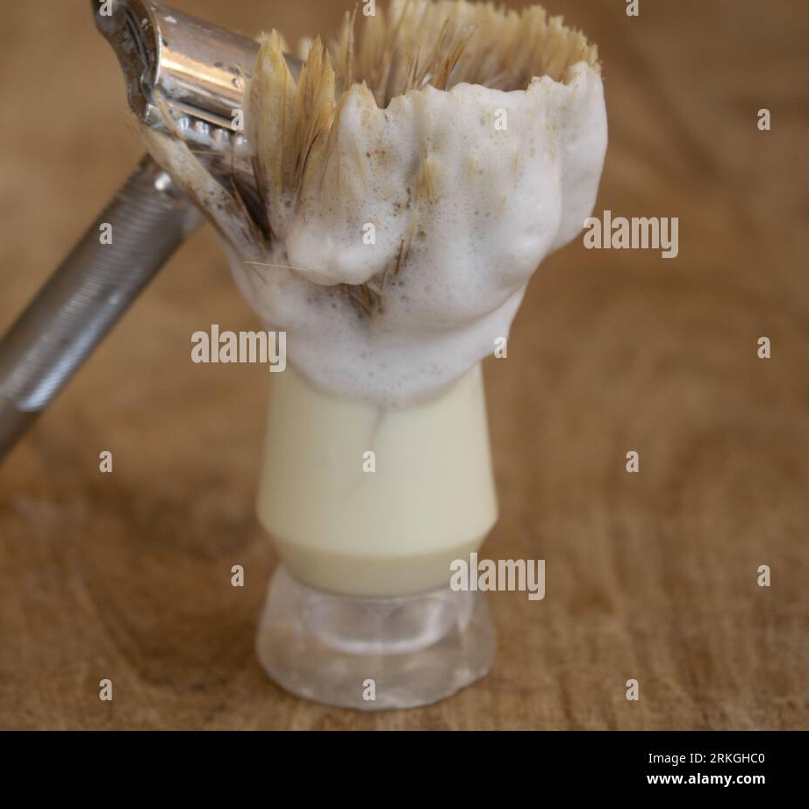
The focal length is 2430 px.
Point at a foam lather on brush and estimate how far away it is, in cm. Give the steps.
Location: (409, 186)
Opposite edges: (272, 326), (562, 25)
Size in pixels = √((562 - 272)² + (326 - 25)²) = 418 px
Physical size ≈ 5.4 cm
Distance from the camera = focal length · physical size / size in pixels = 2430 · 5.4 / 418 = 31.4 cm
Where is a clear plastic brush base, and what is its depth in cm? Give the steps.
Location: (375, 645)
Opposite edges: (258, 640), (496, 649)
Size in pixels = √((496 - 258)² + (649 - 640)²) = 238 px
Physical size ≈ 3.3 cm
Distance from the camera = focal length · physical size / size in pixels = 2430 · 3.3 / 238 = 33.7 cm
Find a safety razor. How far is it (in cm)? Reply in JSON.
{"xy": [83, 286], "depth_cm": 34.9}
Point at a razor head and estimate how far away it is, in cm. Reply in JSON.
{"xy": [181, 71], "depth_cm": 32.0}
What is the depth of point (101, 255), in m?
0.348
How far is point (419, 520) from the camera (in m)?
0.330
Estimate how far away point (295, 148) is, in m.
0.314
